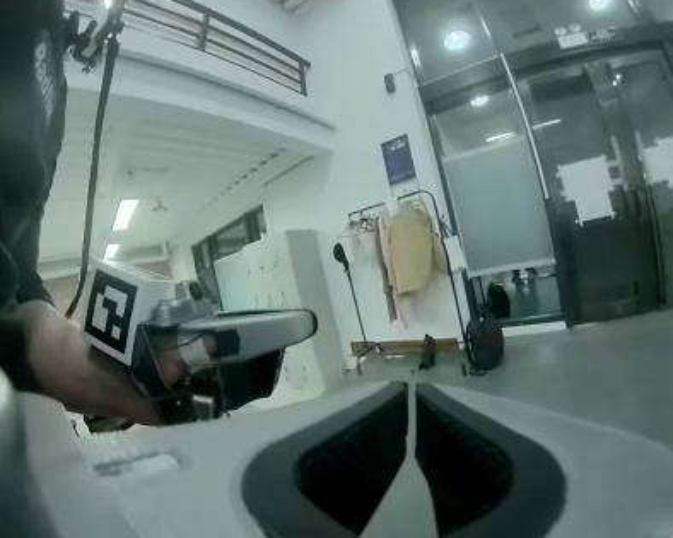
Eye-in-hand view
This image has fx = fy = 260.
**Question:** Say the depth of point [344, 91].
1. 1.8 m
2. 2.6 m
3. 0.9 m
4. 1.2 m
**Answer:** 2

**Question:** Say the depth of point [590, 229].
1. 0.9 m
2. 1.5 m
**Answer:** 2

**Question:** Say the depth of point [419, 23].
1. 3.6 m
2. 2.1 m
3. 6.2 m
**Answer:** 2

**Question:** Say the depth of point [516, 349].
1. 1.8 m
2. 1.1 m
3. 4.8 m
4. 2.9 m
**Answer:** 1

